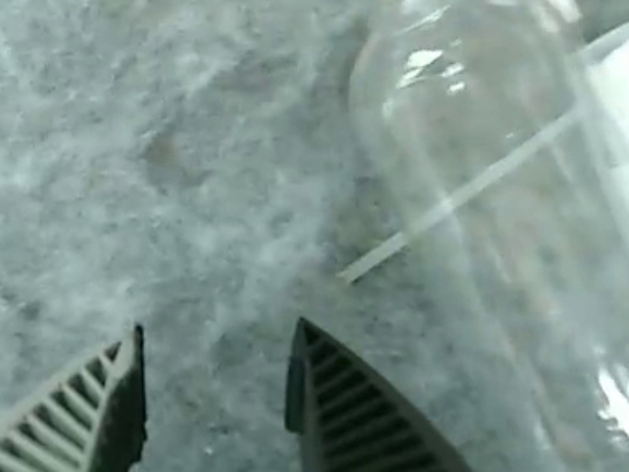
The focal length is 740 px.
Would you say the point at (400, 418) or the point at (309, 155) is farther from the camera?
the point at (309, 155)
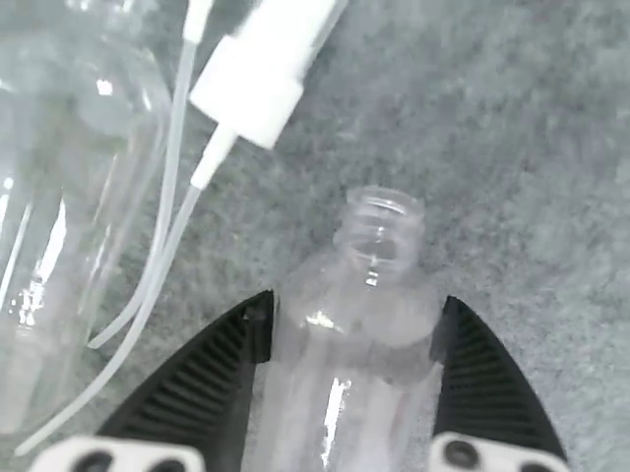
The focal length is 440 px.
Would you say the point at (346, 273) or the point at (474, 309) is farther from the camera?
the point at (474, 309)
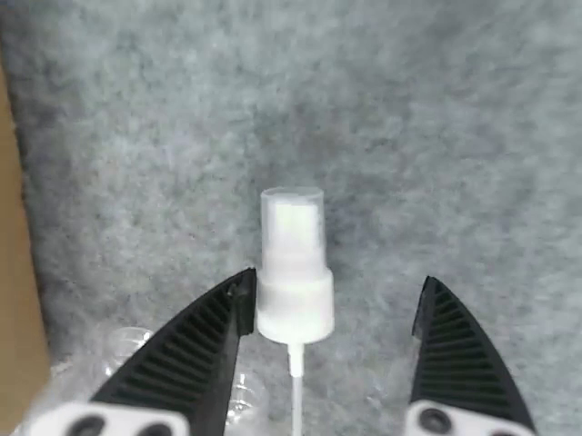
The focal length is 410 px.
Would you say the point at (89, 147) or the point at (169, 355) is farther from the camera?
the point at (89, 147)
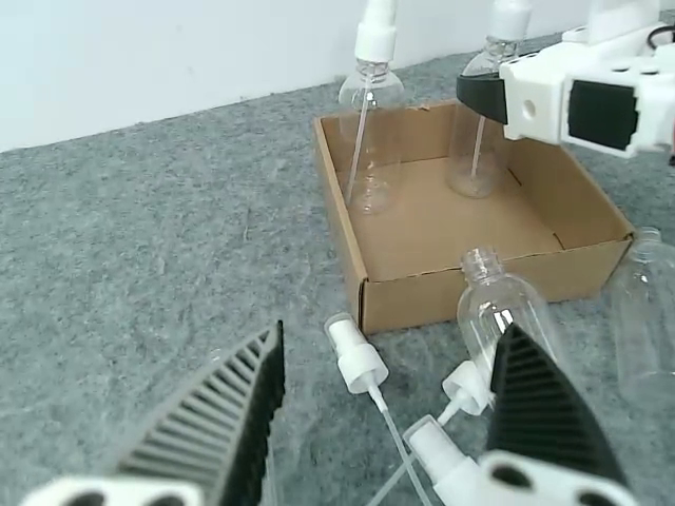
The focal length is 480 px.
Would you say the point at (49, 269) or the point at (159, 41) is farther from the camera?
the point at (159, 41)
